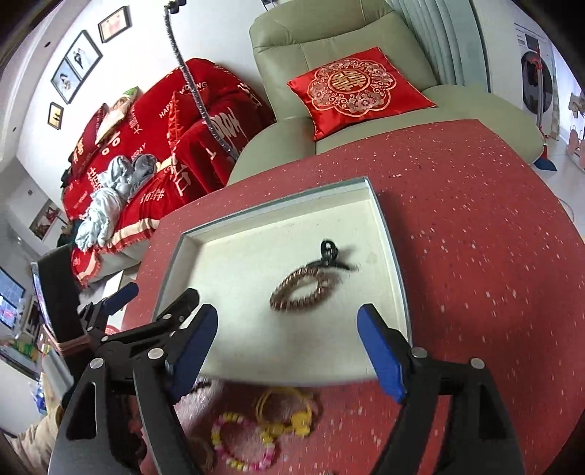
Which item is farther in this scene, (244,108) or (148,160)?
(148,160)

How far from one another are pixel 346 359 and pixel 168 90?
5.131 feet

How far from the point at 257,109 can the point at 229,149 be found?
633 mm

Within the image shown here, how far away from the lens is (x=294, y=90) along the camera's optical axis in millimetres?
728

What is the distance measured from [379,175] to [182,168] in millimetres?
691

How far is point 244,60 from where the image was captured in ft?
3.336

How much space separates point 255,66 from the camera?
3.423 feet

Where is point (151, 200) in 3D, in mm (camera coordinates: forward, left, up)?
(927, 648, 235)

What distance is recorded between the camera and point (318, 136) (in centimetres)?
63.4

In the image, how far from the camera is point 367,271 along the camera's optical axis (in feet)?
0.691

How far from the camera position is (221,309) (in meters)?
0.257

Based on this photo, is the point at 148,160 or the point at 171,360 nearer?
the point at 171,360

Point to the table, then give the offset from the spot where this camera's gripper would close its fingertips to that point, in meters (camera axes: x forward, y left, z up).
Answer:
[475,256], offset (0.037, -0.189, 0.030)

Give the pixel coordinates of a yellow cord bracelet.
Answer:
(287, 411)

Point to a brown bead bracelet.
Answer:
[302,289]

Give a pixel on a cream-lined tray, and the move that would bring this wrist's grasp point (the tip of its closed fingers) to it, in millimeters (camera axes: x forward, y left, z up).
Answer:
[397,270], offset (37, -89, 19)

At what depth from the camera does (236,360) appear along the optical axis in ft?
0.689

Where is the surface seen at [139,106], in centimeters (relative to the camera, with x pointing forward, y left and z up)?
(104.2, 98.8, 96.1)

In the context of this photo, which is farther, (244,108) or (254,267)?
(244,108)

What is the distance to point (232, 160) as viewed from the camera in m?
0.737

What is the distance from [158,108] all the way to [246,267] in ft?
4.723
